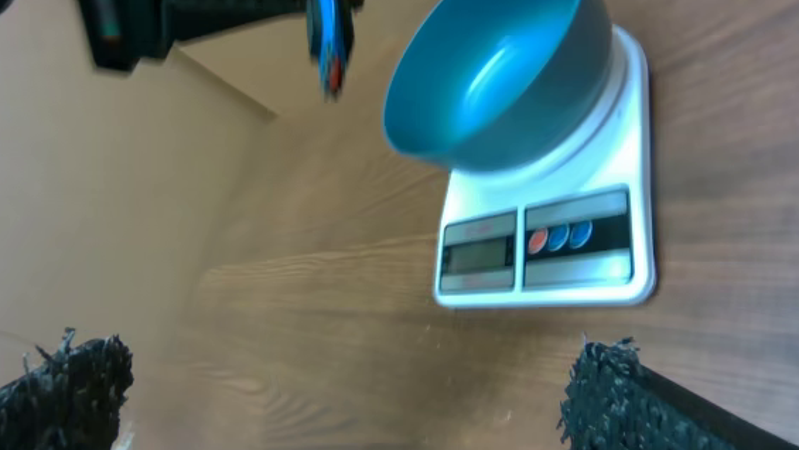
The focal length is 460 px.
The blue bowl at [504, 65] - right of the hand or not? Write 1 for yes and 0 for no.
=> 1
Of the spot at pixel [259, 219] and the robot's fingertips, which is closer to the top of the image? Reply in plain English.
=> The spot at pixel [259, 219] is closer to the top edge than the robot's fingertips.
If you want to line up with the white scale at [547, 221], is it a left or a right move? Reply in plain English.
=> Compared with the jaws, the white scale is off to the right.
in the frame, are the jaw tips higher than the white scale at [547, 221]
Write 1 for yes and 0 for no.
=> 0.
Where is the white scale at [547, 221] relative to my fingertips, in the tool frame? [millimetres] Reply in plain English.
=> In the gripper's frame, the offset from the fingertips to the white scale at [547, 221] is 122 mm right, 63 mm down and 188 mm forward.
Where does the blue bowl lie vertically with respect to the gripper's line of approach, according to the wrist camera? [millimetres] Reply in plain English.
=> To bring the jaws onto the blue bowl vertically in the wrist view, the gripper should travel 15 mm up.
